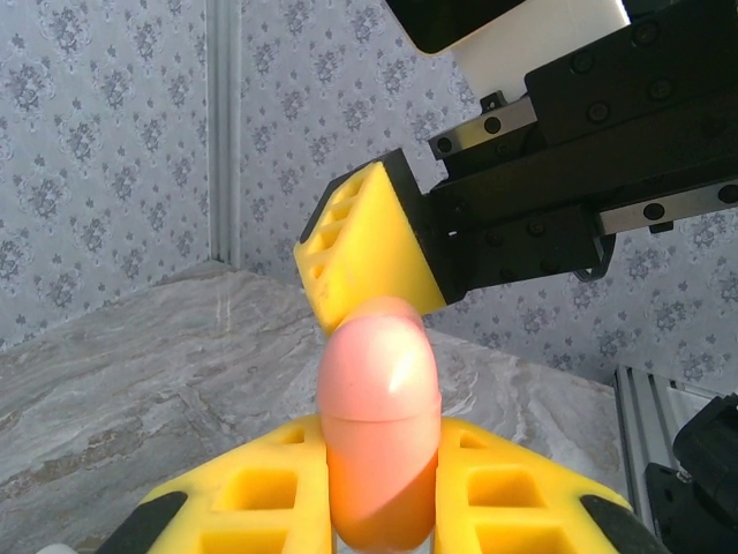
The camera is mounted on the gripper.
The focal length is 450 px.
Prompt: How far is the case at pixel (378, 427) from the point at (58, 342)?
Response: 24.8 in

Prompt: What distance is the case at pixel (378, 427) from the camera at?
Response: 2.9 in

Prompt: Along the viewing direction, how far away is the point at (58, 342)?
Response: 22.2 in

